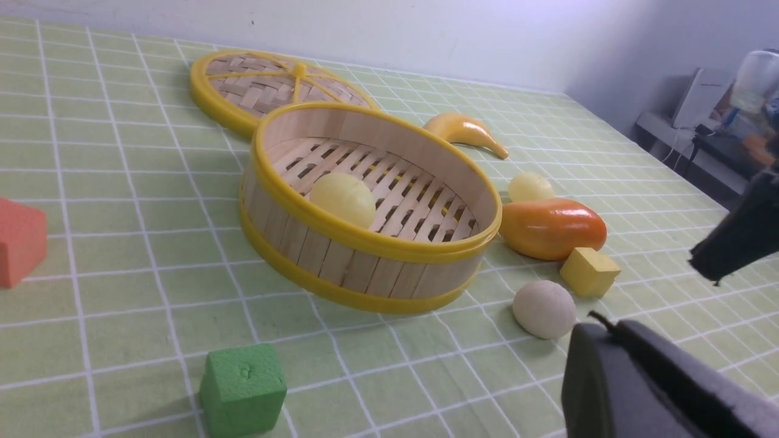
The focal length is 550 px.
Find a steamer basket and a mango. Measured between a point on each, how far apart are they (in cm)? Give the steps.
Steamer basket: pixel (396, 268), depth ≈ 38.9 cm
Mango: pixel (552, 225), depth ≈ 52.2 cm
Difference across the image ≈ 15.2 cm
Depth difference = 52.2 - 38.9 = 13.3 cm
Straight-line distance = √(difference across the image² + depth difference²) = √(15.2² + 13.3²) = 20.2 cm
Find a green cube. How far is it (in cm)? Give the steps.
Location: (244, 384)
Opposite edges: (200, 398), (285, 384)
Size in the image = √((285 - 200)² + (398 - 384)²) = 86 px
Actual size ≈ 4.9 cm
Depth = focal length · actual size / size in the image = 550 · 4.9 / 86 = 31.3 cm
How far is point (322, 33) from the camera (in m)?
0.78
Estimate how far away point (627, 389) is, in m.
0.09
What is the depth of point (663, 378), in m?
0.09
